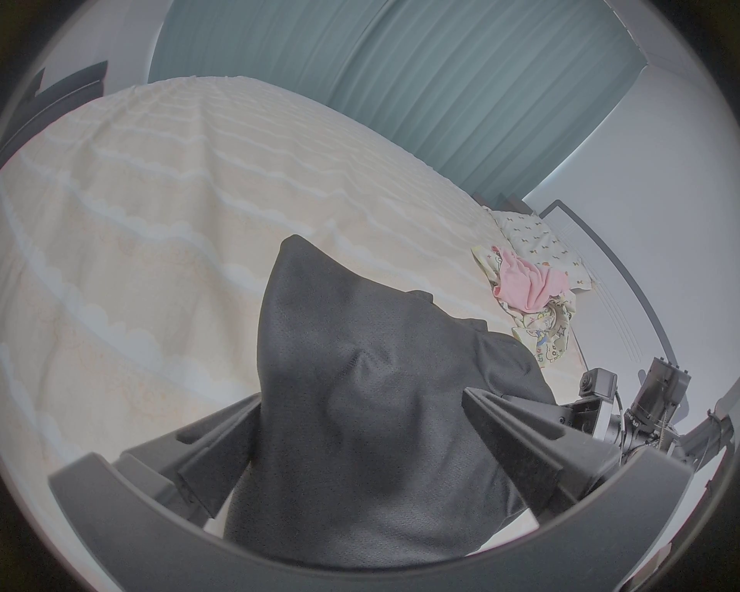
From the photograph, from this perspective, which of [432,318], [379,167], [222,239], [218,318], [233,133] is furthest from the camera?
[379,167]

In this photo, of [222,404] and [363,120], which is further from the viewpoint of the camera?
[363,120]

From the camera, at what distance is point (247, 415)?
6.4cm

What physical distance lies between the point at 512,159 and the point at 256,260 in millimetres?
1836

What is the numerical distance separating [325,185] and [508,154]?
1.657 metres

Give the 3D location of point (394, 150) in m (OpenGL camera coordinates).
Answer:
(0.110, 0.627, -0.737)

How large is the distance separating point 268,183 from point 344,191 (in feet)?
0.364

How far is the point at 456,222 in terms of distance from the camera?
497 millimetres

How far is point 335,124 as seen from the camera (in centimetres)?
53.4

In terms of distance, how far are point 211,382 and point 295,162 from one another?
11.54 inches

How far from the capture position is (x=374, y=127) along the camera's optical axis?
3.561ft

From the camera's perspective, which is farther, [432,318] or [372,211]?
[372,211]

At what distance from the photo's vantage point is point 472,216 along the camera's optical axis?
2.405ft

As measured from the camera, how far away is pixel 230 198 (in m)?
0.154

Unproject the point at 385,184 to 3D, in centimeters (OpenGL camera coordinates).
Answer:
(3.3, 22.7, -37.4)

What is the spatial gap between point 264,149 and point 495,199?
5.987 feet

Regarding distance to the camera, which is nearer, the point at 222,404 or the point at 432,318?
the point at 222,404

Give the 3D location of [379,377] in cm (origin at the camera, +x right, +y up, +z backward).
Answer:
(0.6, -4.9, -11.6)

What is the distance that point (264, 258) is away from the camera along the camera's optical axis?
14.1cm

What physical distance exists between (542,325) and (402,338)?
1.269ft

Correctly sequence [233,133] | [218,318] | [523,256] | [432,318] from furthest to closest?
[523,256] → [233,133] → [432,318] → [218,318]

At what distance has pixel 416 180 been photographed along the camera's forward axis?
55.2 cm

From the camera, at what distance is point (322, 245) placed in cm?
18.1
